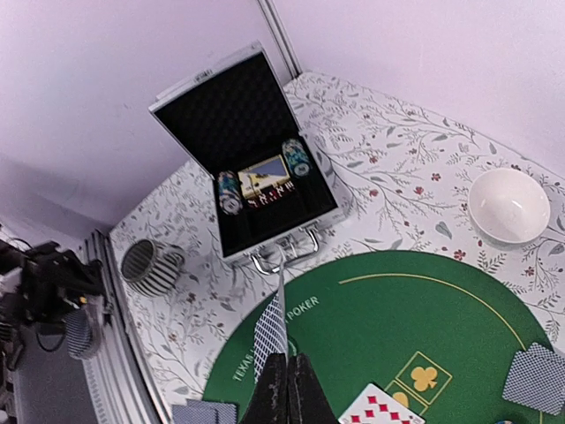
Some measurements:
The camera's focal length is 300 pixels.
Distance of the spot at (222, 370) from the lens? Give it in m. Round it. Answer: 0.39
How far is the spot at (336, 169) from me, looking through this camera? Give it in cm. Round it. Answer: 53
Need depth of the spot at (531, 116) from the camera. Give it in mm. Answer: 336
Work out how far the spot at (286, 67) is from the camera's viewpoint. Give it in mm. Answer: 813
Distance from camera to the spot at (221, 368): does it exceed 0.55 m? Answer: No
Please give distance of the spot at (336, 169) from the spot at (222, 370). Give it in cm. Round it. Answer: 38
